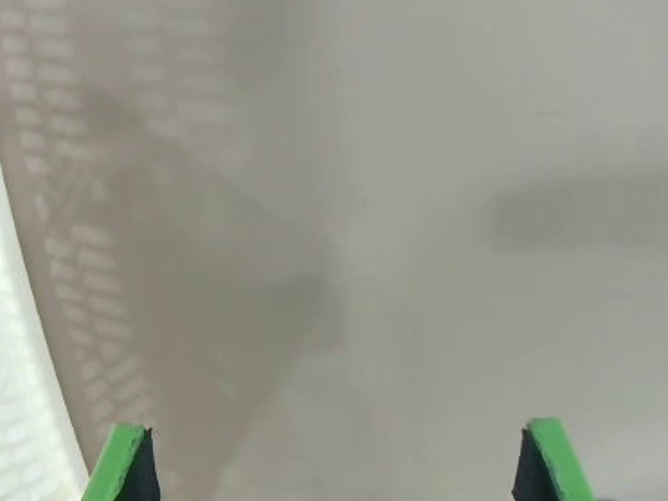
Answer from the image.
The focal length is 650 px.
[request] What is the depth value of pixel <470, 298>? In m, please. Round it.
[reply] Around 0.28 m.
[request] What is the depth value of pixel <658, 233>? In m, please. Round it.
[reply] Around 0.27 m.
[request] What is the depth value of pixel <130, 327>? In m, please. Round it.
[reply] Around 0.29 m.
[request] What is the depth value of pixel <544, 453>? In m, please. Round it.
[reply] Around 0.12 m.
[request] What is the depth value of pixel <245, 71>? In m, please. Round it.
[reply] Around 0.26 m.
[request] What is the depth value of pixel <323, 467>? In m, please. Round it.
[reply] Around 0.31 m.
